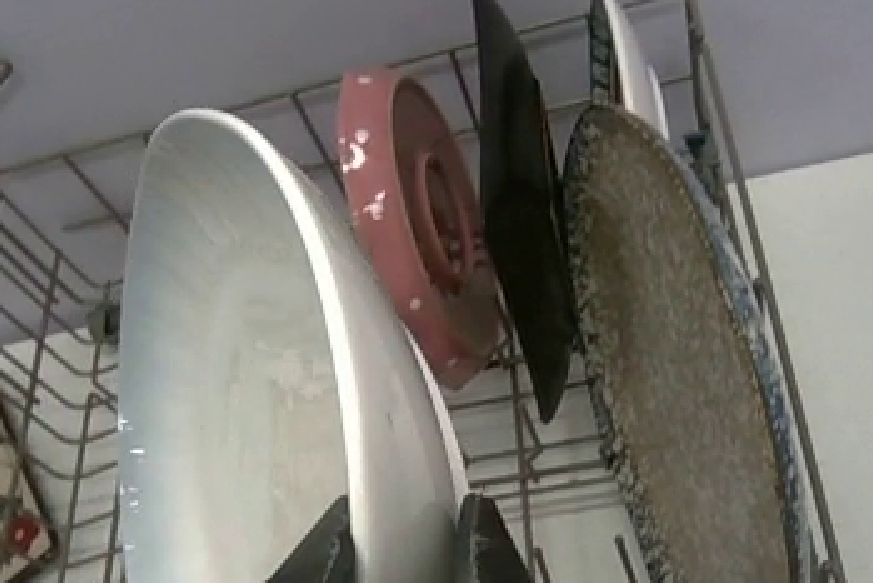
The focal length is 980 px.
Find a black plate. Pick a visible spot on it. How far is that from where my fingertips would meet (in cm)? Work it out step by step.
Where the fingertips would meet: at (412, 524), depth ≈ 14.9 cm
Black plate: at (521, 211), depth ≈ 47.9 cm
Forward = object depth - fingertip depth = 47.9 - 14.9 = 33.0 cm
Right of the fingertips ≈ 3.9 cm
Down from the fingertips ≈ -11.6 cm
Distance = √(forward² + right² + down²) = √(33.0² + 3.9² + (-11.6)²) = 35.2 cm
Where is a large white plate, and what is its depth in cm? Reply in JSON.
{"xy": [248, 314], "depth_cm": 25.0}
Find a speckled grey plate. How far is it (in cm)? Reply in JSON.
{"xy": [689, 399], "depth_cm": 42.8}
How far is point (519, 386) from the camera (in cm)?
63.3
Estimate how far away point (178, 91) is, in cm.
63.5
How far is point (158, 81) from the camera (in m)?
0.63
